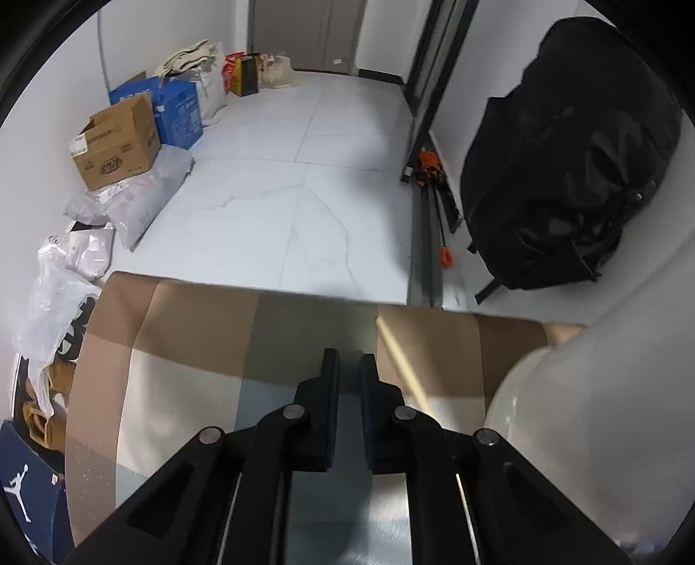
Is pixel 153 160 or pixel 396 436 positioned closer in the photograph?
pixel 396 436

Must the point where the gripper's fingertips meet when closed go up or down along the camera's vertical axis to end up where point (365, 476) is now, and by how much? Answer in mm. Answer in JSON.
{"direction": "down", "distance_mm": 47}

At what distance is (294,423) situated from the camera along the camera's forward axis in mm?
70

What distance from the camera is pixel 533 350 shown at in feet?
0.467

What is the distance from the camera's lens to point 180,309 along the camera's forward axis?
0.128 metres

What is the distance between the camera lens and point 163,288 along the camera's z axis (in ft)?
0.432

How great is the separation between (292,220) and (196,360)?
656 millimetres

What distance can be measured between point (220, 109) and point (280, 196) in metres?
0.783

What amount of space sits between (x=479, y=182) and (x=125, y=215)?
0.833 metres

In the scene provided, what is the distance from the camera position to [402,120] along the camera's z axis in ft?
3.900

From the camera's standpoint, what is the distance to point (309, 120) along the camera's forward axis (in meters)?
1.041

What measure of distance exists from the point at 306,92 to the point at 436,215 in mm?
1188

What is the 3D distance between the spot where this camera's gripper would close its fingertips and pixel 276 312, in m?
0.045

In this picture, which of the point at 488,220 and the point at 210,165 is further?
the point at 210,165

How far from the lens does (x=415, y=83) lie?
1335mm

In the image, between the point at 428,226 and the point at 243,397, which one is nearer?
the point at 243,397

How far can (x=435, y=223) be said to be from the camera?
29.81 inches

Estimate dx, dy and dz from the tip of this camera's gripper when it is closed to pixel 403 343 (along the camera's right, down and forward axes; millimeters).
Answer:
(30, -10, 5)

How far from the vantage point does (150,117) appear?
51.6 cm

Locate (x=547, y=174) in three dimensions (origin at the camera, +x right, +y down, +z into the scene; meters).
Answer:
(0.237, -0.144, 0.224)

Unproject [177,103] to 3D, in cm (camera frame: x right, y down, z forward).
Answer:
(-60.5, -69.1, 62.5)

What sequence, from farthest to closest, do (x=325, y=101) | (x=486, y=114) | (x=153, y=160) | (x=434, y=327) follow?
1. (x=325, y=101)
2. (x=153, y=160)
3. (x=486, y=114)
4. (x=434, y=327)

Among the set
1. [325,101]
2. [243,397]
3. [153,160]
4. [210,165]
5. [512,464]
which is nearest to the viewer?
[512,464]

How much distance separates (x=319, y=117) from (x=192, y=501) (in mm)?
1376

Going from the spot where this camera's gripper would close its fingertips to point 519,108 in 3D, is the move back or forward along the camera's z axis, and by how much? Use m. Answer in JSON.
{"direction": "forward", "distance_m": 0.122}

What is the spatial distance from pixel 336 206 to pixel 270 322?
2.291 ft

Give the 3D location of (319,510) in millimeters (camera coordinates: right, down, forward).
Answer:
(-12, 97, 92)
